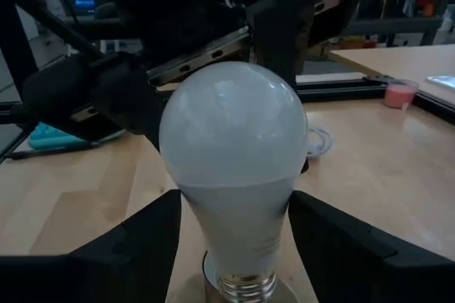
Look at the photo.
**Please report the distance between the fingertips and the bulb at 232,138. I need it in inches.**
1.4 inches

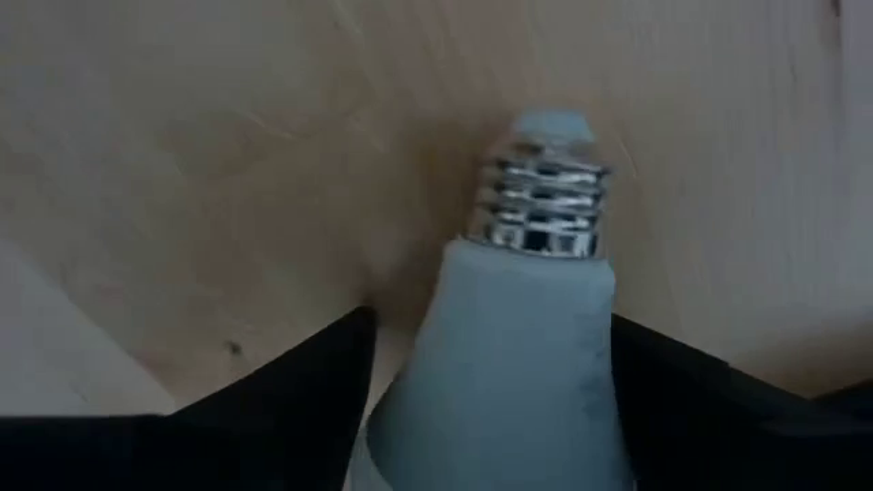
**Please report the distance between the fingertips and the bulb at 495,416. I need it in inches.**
1.3 inches

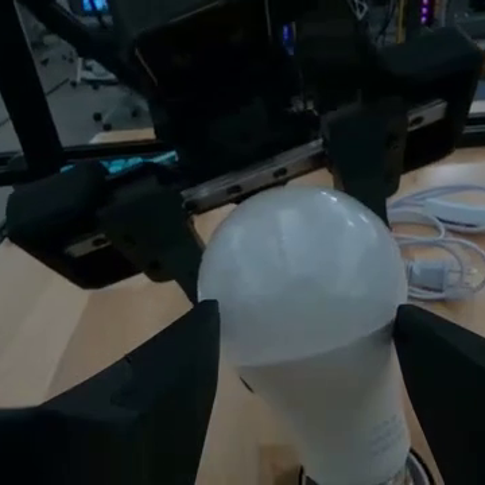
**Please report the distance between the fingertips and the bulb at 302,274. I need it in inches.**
0.5 inches

